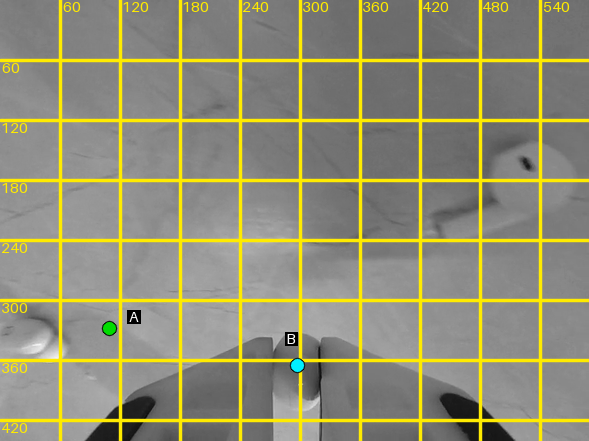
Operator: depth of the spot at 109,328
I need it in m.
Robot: approx. 0.158 m
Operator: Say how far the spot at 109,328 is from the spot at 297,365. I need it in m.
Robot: approx. 0.113 m
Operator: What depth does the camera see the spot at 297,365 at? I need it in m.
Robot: approx. 0.081 m
